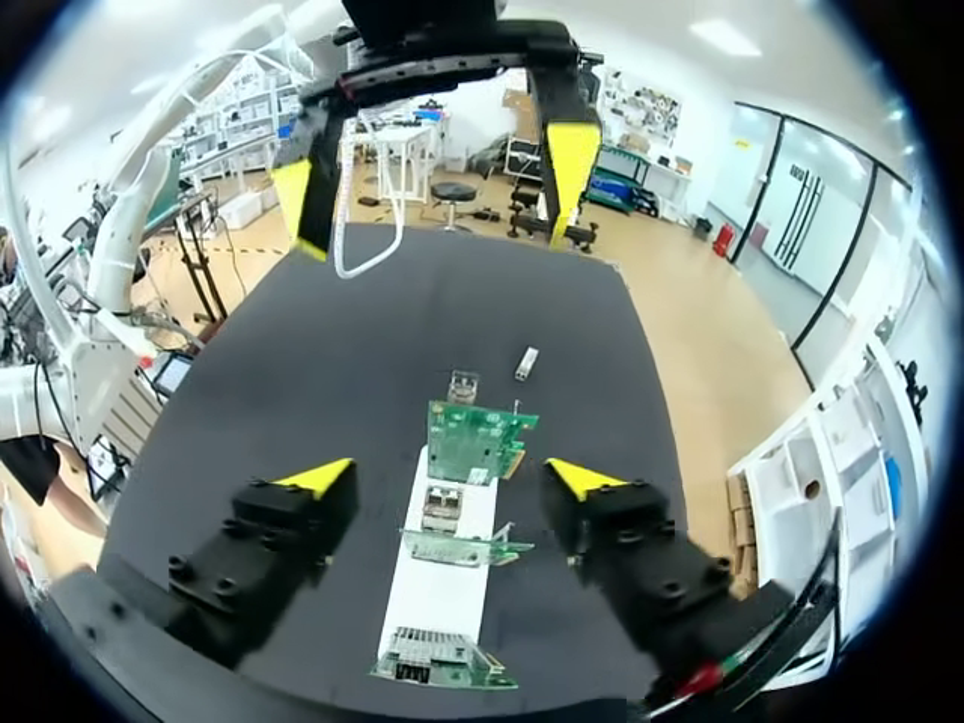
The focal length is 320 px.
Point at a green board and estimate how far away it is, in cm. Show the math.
Position in the image: (473, 445)
Edges: (428, 438), (523, 453)
Span in the image = √((523 − 428)² + (453 − 438)²) = 96 px
Real span ≈ 6.7 cm
Distance from the camera = focal length × real span ÷ span in the image = 320 × 6.7 ÷ 96 = 22.3 cm
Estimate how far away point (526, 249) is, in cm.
62.6
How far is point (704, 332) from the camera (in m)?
1.801
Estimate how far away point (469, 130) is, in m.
3.185
